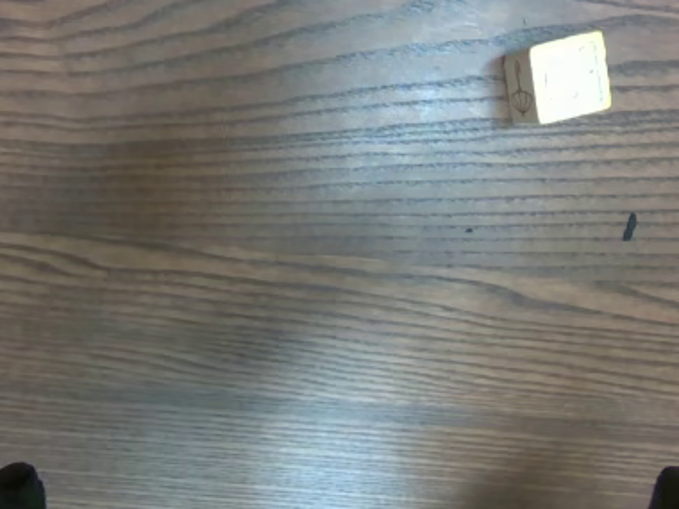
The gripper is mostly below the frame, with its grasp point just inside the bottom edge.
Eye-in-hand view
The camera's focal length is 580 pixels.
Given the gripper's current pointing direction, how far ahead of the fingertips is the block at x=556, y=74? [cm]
About 17 cm.
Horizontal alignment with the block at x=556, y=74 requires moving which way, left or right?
Right, that's it.
